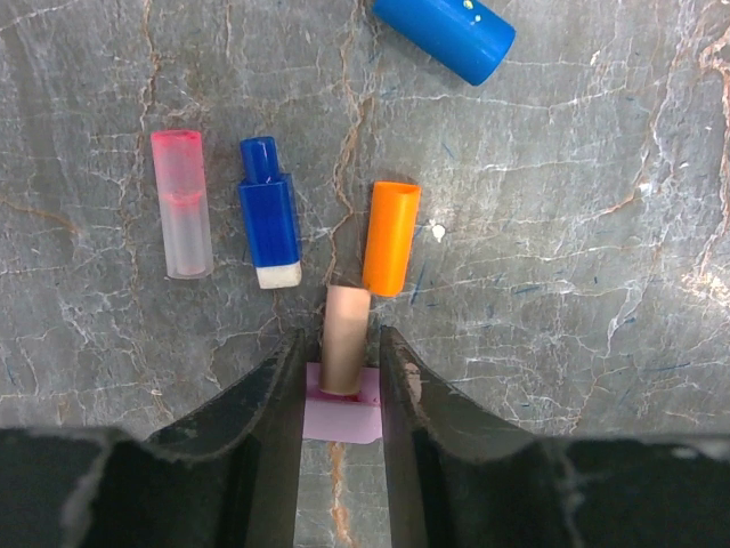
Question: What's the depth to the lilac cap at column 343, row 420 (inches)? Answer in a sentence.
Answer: The camera sees the lilac cap at column 343, row 420 at a depth of 5.8 inches.

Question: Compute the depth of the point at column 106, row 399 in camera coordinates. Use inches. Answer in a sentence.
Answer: The point at column 106, row 399 sits 6.4 inches from the camera.

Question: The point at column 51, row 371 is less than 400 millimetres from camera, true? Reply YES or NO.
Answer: YES

